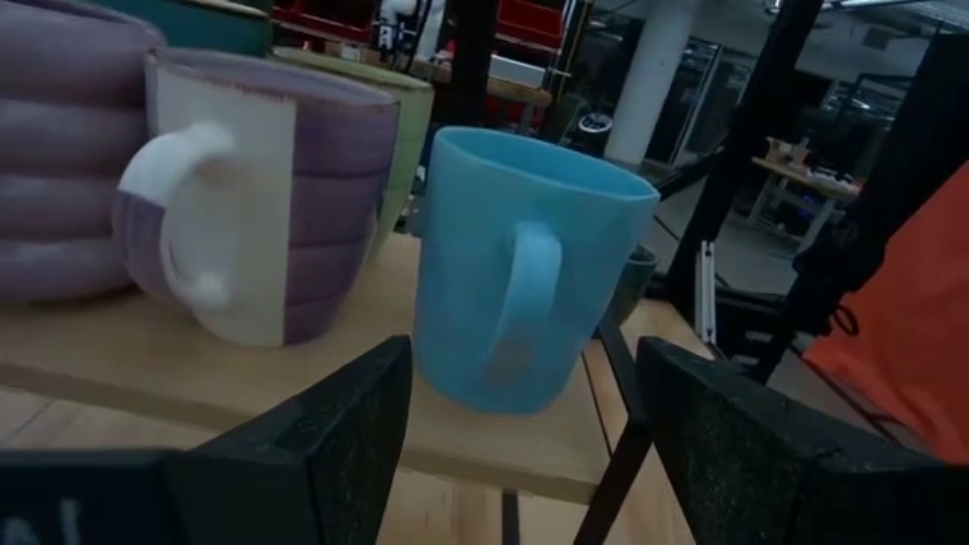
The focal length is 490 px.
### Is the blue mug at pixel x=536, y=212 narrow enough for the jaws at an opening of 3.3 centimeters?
No

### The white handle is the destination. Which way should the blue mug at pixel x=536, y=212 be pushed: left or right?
left

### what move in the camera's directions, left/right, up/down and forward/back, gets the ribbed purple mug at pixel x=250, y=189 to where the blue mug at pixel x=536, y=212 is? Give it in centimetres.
9 to the right; 1 down; 1 back

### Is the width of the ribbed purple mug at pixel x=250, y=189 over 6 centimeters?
Yes

